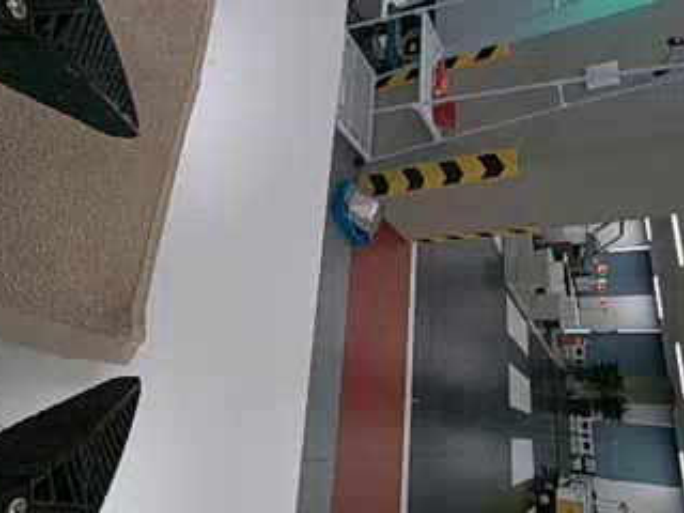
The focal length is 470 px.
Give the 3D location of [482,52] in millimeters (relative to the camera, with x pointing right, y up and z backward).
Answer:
(715, 1049, -2394)

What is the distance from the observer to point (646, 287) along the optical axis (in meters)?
11.318

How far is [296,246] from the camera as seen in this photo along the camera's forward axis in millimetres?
449

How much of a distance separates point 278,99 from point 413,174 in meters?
1.965

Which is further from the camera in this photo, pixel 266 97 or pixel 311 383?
pixel 311 383

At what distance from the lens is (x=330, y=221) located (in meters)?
2.177

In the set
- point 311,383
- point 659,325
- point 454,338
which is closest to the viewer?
point 311,383

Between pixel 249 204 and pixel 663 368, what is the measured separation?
14354 mm

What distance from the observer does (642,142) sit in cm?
189.8

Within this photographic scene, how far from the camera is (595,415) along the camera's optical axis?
1326.4 cm

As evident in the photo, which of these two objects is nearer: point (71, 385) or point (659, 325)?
point (71, 385)

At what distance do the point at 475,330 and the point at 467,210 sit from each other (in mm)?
2481

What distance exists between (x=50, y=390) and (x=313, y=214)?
0.979 feet

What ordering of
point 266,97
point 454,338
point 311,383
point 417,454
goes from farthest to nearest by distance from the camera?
point 454,338, point 417,454, point 311,383, point 266,97

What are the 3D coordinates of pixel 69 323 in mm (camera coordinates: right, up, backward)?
(-142, -35, -235)

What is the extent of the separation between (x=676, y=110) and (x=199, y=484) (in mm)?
2209

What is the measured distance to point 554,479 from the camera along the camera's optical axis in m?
9.264

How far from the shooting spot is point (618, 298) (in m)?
11.589

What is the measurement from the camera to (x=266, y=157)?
420 millimetres

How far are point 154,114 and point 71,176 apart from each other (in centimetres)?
7.5

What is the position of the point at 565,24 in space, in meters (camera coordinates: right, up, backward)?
(1.060, 1.105, -2.225)

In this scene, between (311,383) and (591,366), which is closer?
(311,383)

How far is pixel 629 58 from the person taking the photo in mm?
2014
